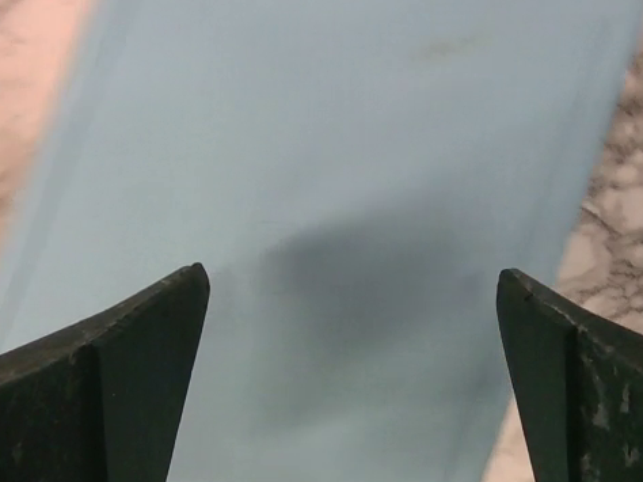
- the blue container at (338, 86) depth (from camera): 187 millimetres
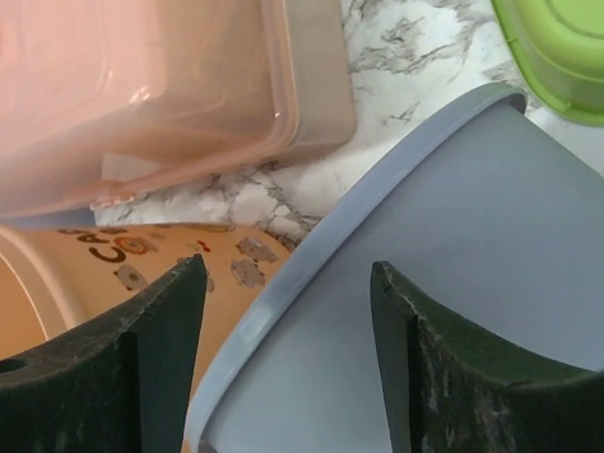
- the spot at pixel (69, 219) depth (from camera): 660 millimetres
